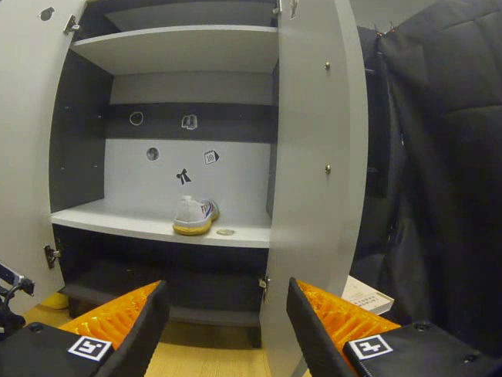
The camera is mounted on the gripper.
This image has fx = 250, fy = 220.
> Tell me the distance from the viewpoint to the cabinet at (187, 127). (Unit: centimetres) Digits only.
67.4
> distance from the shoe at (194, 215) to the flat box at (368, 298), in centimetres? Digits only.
57.1
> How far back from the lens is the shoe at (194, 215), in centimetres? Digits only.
42.6
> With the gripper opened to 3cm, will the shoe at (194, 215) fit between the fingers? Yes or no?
No.
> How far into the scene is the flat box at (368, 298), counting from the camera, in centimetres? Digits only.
55.1
